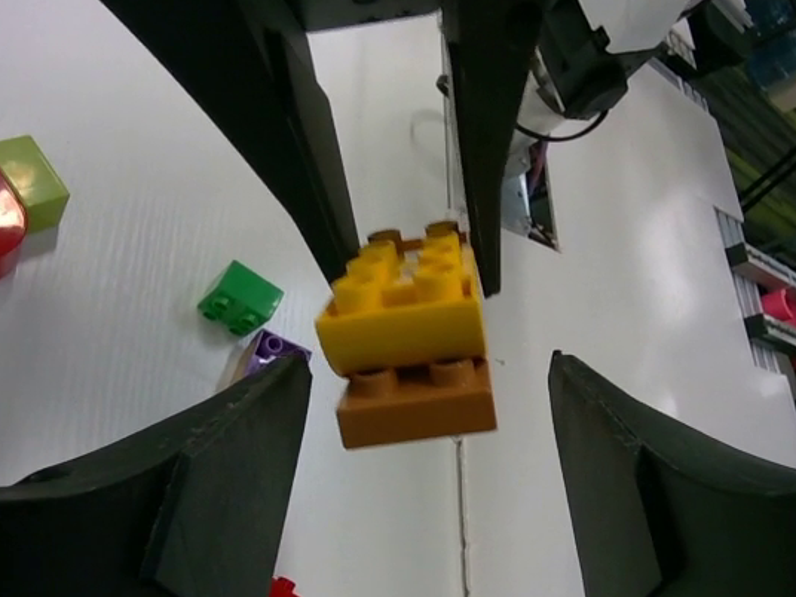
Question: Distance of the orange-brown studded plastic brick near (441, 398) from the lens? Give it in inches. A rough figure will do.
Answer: 5in

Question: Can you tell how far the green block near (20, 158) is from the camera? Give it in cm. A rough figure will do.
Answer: 25cm

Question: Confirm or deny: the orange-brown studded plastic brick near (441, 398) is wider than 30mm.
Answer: nope

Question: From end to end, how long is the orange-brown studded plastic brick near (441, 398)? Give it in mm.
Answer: 31mm

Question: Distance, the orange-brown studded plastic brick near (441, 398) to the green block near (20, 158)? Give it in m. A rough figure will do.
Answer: 0.24m

